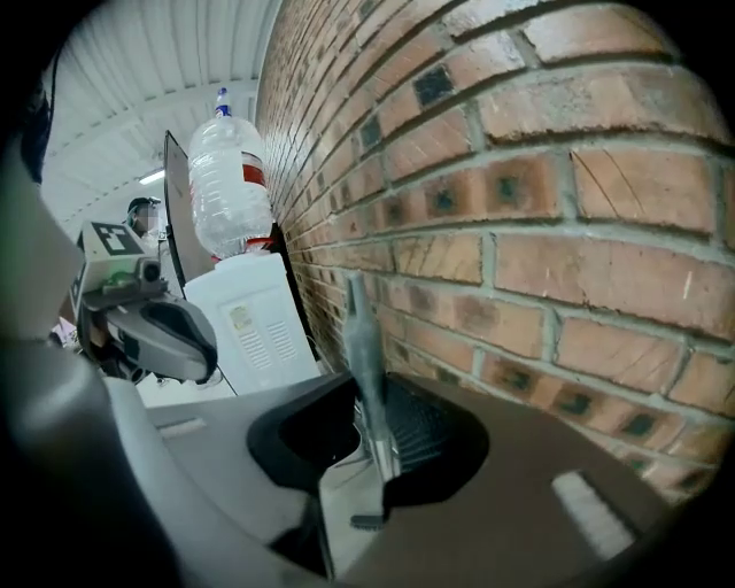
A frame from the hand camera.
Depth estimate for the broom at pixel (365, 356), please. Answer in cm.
~10.2 centimeters
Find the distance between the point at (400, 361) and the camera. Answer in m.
~0.310 meters
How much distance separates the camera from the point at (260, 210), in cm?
~41.9 centimeters
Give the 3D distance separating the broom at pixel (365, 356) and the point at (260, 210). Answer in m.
~0.518 meters
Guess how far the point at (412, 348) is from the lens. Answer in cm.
~26.4 centimeters
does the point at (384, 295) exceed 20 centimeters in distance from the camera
Yes
